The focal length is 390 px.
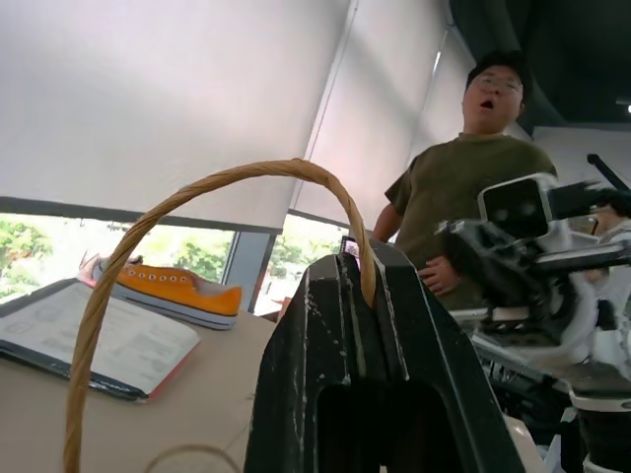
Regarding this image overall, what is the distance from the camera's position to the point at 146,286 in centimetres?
68.8

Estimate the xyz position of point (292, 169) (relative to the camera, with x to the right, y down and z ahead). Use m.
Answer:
(-0.005, -0.015, 0.086)

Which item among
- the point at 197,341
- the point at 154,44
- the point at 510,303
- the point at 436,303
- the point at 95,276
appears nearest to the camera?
the point at 436,303

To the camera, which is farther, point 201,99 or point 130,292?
point 201,99

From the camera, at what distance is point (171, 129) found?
3.369ft

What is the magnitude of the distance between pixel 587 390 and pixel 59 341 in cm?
54.1

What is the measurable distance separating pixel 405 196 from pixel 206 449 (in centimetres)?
100.8

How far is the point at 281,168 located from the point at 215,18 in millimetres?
1146

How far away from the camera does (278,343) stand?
0.216 feet

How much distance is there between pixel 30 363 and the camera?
444 millimetres

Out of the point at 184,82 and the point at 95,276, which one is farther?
the point at 184,82

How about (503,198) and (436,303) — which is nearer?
(436,303)

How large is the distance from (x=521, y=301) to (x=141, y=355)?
436 mm

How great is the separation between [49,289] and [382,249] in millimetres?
621

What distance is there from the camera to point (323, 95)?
169.7 cm

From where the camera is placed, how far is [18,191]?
73.8 centimetres

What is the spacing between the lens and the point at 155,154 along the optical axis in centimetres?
100.5

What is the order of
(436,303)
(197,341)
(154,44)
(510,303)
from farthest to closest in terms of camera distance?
(154,44)
(197,341)
(510,303)
(436,303)

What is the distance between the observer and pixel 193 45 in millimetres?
1006

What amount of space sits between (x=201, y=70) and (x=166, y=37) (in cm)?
13.7

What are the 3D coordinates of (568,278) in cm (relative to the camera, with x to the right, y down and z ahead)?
(14.7, 2.4, 22.6)

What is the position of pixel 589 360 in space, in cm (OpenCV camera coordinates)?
(18.3, 8.2, 26.0)

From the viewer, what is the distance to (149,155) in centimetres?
99.0
